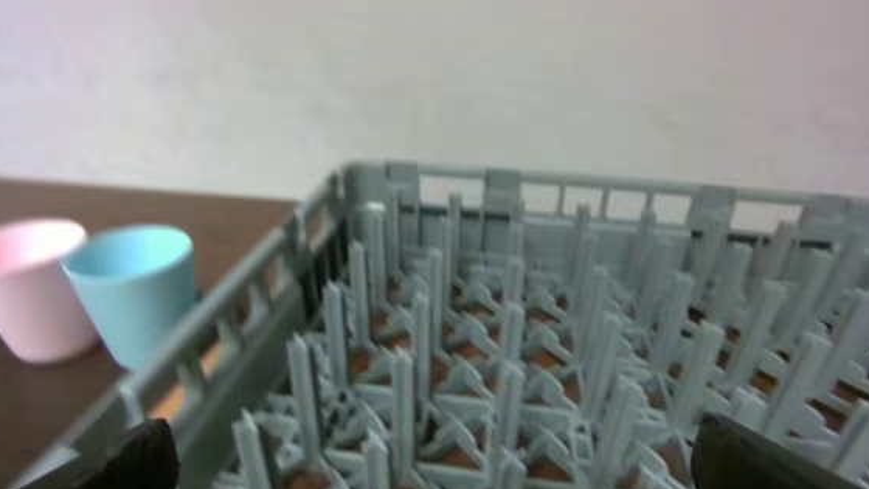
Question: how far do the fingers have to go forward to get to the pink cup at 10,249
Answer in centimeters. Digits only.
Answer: 25.7

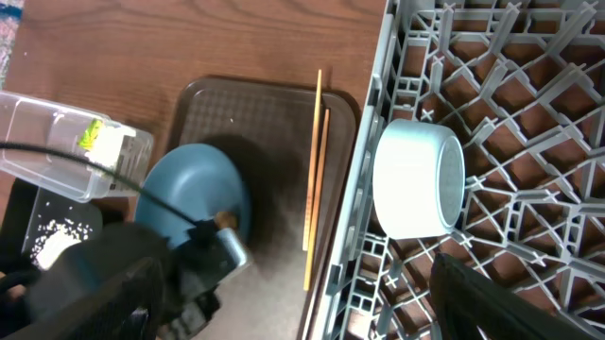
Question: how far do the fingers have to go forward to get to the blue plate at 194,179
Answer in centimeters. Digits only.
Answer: 34.1

